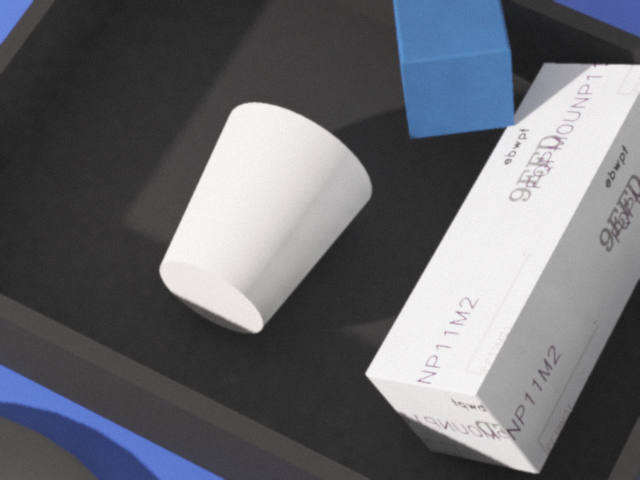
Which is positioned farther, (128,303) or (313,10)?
(313,10)

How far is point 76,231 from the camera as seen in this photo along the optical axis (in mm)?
1003

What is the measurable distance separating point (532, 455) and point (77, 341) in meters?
0.23

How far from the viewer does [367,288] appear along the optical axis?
0.98m

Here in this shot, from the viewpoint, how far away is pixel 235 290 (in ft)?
2.98

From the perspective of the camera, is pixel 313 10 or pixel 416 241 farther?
pixel 313 10

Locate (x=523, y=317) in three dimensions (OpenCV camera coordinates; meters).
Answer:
(0.098, 0.037, 0.870)

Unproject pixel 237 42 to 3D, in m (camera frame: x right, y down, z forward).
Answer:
(-0.048, -0.115, 1.060)

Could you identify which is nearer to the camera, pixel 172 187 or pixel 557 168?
pixel 557 168

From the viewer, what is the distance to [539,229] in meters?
0.90

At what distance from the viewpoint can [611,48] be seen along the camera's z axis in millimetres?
972

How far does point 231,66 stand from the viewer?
1.05 m

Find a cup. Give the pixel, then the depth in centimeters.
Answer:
[262,216], 91.6 centimeters

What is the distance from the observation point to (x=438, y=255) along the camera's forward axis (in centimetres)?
92.5

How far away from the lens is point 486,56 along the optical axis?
0.92m

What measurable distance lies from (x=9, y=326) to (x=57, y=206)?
123mm

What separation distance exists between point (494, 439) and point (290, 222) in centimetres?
15.1

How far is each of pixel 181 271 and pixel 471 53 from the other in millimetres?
185
